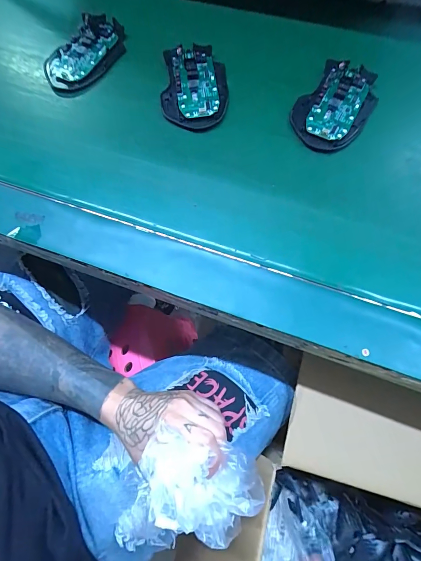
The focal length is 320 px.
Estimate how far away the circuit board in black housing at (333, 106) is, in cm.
34.9
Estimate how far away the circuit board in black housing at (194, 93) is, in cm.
36.9
